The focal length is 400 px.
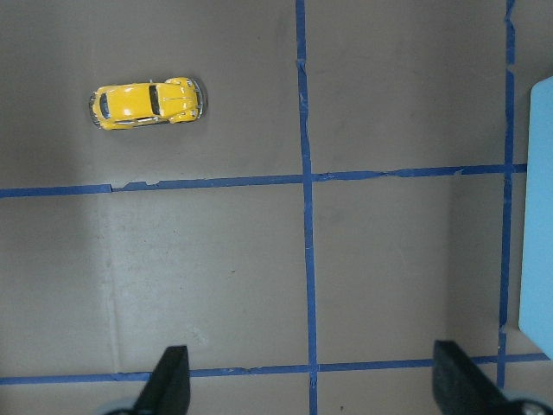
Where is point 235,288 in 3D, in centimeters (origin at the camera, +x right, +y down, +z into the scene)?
(-5.2, 9.8, 49.5)

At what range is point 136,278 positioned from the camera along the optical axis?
49.3 cm

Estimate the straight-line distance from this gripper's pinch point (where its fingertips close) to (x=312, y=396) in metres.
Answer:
0.41

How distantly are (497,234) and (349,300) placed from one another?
19.5cm

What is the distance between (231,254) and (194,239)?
4.8 cm

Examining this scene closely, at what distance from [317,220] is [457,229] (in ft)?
0.56

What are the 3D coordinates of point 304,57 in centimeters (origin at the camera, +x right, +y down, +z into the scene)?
(3.0, -17.1, 45.2)

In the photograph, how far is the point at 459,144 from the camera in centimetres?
46.8

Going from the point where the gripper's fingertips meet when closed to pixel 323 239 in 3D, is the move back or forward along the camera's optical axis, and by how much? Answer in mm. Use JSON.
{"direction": "forward", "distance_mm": 326}

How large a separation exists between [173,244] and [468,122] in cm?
37.7

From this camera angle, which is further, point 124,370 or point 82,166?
point 124,370

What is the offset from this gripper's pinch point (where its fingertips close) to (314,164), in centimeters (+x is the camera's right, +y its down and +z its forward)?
(3.1, -11.0, 31.1)

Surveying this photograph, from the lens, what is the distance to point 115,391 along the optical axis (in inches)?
20.26

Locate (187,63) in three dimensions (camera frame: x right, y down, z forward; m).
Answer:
(-0.102, -0.165, 0.454)

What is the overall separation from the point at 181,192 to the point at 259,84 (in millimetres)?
156

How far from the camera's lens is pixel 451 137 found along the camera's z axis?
18.37 inches

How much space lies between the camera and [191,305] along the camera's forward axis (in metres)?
0.50

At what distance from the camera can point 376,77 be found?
0.46m

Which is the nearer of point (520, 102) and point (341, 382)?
point (520, 102)

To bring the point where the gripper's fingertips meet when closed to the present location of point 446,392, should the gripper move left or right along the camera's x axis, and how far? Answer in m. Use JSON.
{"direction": "right", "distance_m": 0.044}

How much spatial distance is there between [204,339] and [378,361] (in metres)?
0.22

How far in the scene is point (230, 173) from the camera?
47.4 cm

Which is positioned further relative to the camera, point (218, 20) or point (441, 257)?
point (441, 257)

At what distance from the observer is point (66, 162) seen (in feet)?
1.54

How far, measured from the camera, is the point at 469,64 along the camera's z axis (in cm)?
45.3

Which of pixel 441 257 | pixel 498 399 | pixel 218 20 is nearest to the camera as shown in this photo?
pixel 498 399

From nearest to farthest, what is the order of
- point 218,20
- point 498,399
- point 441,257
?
point 498,399
point 218,20
point 441,257
